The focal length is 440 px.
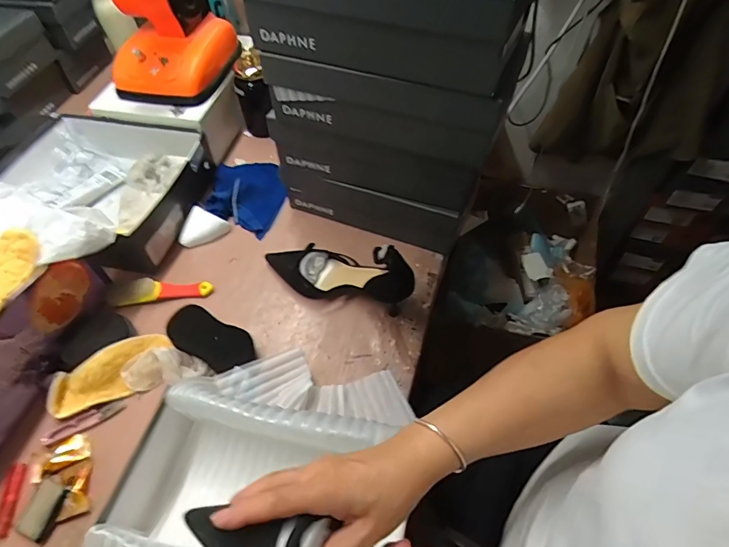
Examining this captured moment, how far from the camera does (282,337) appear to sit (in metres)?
0.643

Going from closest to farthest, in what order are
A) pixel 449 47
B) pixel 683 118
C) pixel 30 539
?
pixel 449 47
pixel 30 539
pixel 683 118

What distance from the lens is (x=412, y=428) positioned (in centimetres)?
36.6

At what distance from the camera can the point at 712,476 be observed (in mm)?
221

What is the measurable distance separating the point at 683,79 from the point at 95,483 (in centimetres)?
119.2

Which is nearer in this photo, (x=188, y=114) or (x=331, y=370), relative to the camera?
(x=331, y=370)

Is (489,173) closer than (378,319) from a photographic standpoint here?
No

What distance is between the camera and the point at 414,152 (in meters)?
0.565

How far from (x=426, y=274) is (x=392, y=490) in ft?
1.327

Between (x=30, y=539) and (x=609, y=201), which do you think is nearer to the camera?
(x=30, y=539)

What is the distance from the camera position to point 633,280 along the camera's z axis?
135.8 centimetres

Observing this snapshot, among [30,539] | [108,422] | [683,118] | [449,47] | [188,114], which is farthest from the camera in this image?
[683,118]

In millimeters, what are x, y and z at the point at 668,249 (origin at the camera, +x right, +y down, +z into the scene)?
(815, -66, 1215)

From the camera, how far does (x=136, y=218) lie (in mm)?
746

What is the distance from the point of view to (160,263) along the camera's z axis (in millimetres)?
714

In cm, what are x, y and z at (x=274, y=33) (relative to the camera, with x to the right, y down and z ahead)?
(-10.5, -27.8, 50.8)

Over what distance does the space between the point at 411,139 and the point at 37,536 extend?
0.635m

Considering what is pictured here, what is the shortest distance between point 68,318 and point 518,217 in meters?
1.037

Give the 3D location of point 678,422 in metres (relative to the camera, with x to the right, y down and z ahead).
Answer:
(0.178, 0.084, 0.257)

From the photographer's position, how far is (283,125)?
619mm

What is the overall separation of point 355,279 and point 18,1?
0.876m

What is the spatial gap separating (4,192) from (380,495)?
24.17 inches

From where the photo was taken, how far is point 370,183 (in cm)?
65.5
